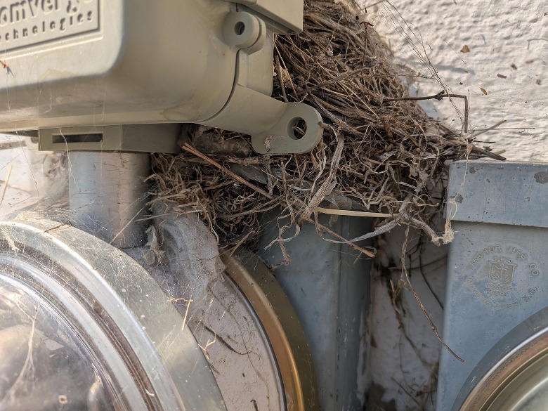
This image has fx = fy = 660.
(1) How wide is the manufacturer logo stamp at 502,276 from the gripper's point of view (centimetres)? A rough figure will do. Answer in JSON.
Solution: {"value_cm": 3}
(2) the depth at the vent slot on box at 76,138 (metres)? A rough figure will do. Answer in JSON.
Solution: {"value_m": 0.30}
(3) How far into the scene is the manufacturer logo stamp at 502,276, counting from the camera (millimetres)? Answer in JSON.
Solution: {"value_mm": 309}
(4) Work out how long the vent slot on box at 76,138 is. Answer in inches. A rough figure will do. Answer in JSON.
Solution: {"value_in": 1}
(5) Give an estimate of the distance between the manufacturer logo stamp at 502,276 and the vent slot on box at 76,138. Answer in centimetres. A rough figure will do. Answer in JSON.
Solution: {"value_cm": 21}
